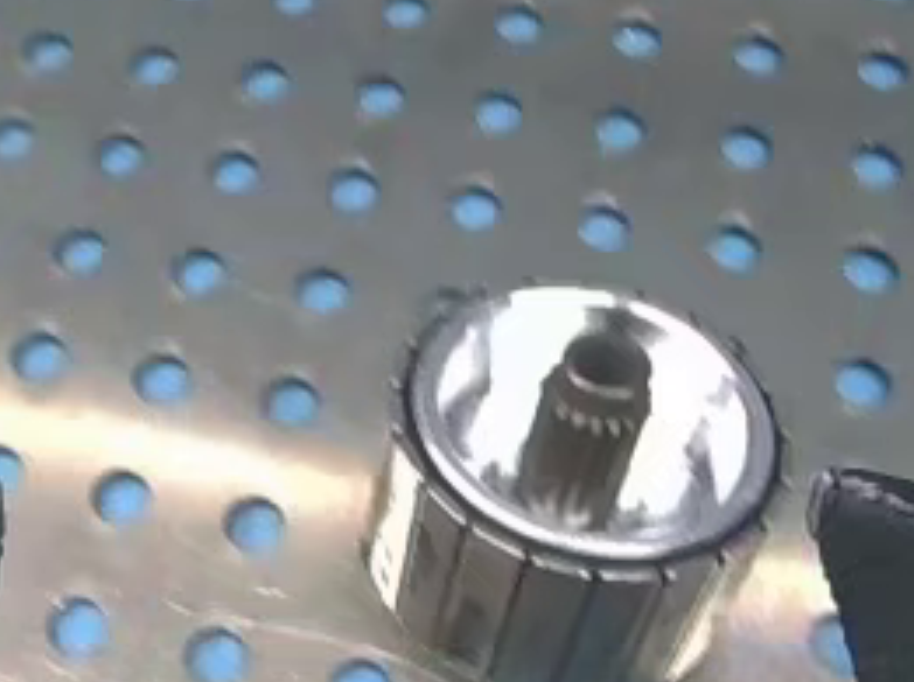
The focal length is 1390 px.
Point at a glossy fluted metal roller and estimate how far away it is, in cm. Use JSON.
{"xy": [576, 477], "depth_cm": 13.0}
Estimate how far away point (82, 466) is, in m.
0.169
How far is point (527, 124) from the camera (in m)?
0.192
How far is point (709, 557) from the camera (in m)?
0.127
